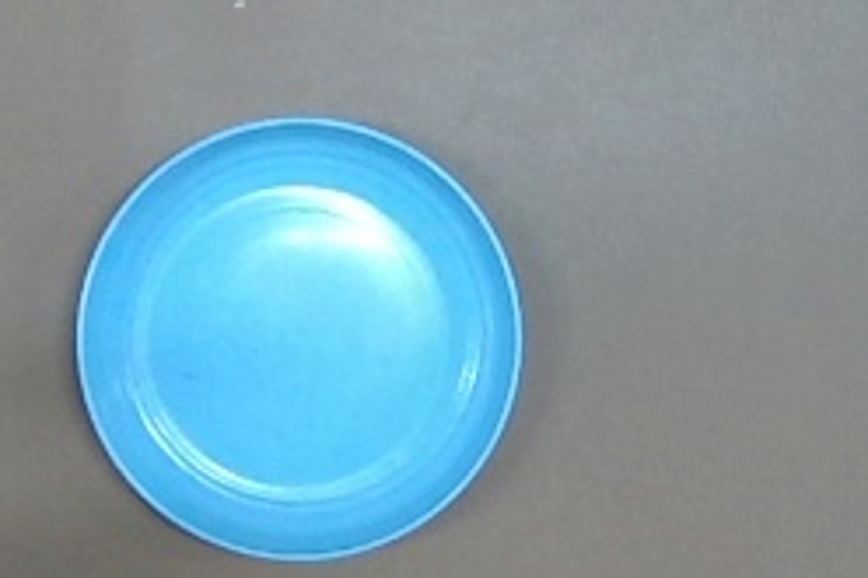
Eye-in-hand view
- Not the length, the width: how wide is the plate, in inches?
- Around 7.7 inches, I'd say.
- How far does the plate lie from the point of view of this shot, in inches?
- About 23.9 inches.
